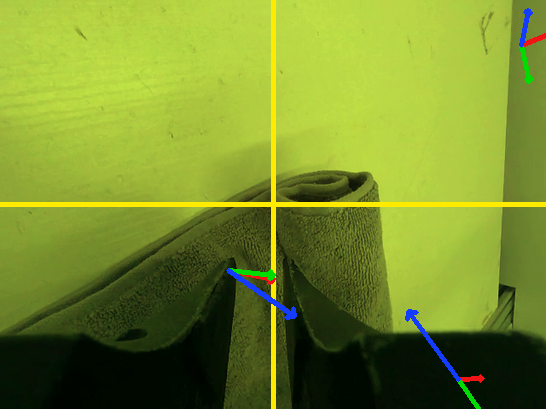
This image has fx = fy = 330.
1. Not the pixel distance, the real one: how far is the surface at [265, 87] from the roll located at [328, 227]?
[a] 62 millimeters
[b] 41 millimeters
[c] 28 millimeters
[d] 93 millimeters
[d] 93 millimeters
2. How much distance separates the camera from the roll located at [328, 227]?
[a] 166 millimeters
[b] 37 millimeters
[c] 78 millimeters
[a] 166 millimeters
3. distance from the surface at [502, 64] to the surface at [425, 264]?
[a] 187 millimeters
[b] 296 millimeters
[b] 296 millimeters
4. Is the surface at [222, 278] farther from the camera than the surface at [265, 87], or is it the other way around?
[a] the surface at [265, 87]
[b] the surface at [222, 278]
[a] the surface at [265, 87]
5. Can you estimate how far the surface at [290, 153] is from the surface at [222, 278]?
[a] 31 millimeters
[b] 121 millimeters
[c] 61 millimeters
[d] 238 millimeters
[b] 121 millimeters
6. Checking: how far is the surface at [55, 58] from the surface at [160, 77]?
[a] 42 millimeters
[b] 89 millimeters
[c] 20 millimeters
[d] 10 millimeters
[a] 42 millimeters
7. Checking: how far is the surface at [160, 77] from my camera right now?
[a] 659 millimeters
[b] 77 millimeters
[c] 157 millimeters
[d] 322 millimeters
[c] 157 millimeters
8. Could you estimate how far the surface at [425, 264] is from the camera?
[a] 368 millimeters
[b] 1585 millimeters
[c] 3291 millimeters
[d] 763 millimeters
[a] 368 millimeters
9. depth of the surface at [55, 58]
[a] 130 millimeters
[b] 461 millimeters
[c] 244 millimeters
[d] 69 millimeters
[a] 130 millimeters
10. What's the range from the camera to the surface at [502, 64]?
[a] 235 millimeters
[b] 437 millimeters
[b] 437 millimeters
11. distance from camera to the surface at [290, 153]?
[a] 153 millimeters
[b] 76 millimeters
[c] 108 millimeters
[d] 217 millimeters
[d] 217 millimeters
